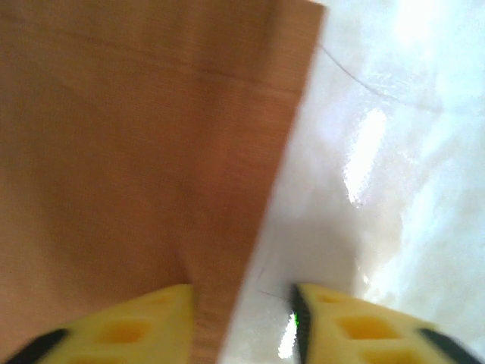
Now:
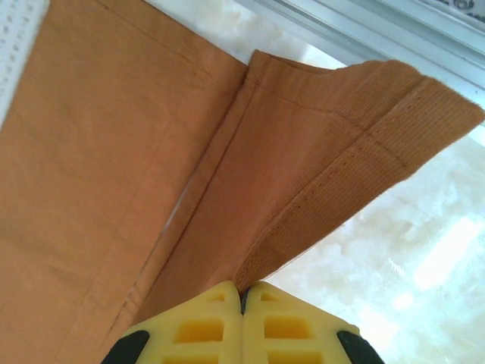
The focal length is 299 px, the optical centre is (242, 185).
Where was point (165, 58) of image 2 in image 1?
out of view
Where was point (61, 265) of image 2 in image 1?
out of view
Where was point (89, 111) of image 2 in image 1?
out of view
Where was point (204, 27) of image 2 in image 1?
out of view
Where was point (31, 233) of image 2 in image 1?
out of view
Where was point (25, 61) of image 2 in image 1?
out of view
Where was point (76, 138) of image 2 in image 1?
out of view
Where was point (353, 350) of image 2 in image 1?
on the gripper
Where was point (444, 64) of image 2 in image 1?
out of view
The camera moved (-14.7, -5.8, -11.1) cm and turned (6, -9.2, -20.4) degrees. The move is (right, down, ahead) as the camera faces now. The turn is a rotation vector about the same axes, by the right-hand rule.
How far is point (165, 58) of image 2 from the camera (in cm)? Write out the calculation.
Match in image 1: out of view, so can't triangulate
Estimated depth ≈ 22.7 cm
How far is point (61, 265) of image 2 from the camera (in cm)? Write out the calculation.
Match in image 1: out of view, so can't triangulate
Estimated depth ≈ 28.8 cm
